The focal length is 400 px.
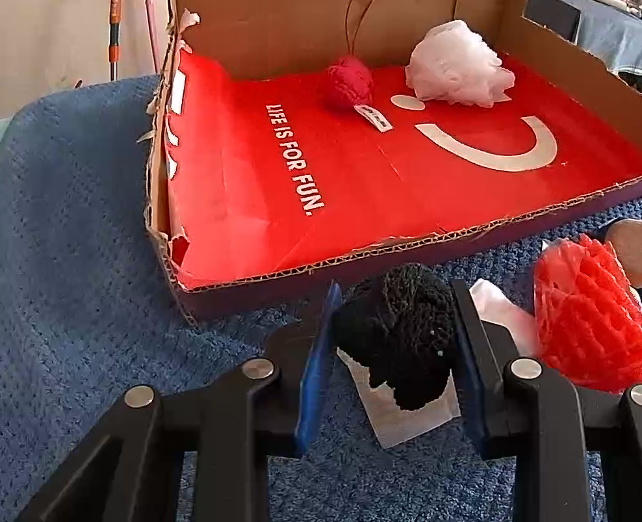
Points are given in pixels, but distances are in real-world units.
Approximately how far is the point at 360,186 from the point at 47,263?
206 millimetres

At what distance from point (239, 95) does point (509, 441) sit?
338 millimetres

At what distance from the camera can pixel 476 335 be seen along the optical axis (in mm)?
85

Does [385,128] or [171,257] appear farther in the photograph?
[385,128]

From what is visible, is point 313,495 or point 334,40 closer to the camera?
point 313,495

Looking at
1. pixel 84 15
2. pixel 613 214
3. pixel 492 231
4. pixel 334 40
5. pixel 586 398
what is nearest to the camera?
pixel 586 398

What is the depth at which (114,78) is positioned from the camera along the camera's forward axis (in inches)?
40.42

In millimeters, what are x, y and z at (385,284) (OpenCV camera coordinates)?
(16, 6, 103)

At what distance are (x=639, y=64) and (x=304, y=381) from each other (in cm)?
148.8

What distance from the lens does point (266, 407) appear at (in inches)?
2.97

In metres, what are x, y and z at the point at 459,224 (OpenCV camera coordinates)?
(0.082, -0.021, 0.229)

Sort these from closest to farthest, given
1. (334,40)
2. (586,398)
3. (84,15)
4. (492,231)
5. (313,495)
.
1. (586,398)
2. (313,495)
3. (492,231)
4. (334,40)
5. (84,15)

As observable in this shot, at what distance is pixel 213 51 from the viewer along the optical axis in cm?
32.3

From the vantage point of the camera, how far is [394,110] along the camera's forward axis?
31.9 cm

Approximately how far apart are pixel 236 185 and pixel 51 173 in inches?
6.42

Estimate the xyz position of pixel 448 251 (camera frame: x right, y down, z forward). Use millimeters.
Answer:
(63, -4, 192)

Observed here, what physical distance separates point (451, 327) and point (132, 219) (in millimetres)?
206

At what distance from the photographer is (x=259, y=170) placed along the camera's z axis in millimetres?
261

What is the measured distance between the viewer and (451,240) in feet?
0.572

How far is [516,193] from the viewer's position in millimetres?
252

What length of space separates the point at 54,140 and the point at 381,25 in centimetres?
33.0

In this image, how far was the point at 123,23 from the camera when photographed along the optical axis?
3.254 ft

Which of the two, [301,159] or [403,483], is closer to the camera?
[403,483]
